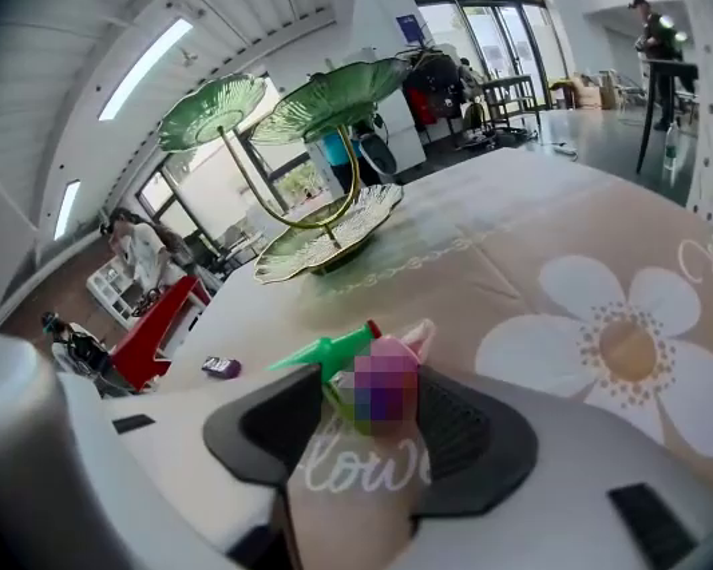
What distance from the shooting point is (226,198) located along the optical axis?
10.362ft

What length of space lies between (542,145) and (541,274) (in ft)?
8.332

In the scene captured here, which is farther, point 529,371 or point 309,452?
point 309,452

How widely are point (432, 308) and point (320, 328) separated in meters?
0.110

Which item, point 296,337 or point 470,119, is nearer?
point 296,337

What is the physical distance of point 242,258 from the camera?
3.467 m

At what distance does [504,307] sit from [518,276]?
0.109ft

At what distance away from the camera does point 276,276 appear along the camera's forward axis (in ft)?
0.826

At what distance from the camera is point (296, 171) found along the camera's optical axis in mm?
3060

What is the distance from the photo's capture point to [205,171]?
283.4 cm

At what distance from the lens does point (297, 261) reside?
0.988ft

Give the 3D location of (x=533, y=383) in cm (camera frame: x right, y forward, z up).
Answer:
(9.5, 8.3, -5.6)

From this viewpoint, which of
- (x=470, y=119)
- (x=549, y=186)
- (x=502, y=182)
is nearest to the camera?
(x=549, y=186)

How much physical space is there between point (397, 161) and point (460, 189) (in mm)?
2627

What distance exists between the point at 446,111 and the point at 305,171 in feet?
7.613

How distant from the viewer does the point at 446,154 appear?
7.241 ft

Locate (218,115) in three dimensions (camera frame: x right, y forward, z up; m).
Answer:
(-0.182, 0.181, 0.211)

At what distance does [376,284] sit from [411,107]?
318.3 centimetres

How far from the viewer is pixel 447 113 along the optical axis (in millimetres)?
1797

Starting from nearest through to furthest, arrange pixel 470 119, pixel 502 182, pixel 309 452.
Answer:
pixel 309 452 → pixel 502 182 → pixel 470 119

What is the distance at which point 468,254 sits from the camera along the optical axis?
0.175m

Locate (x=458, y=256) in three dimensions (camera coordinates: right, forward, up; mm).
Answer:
(99, 181, 27)

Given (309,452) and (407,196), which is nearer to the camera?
(309,452)
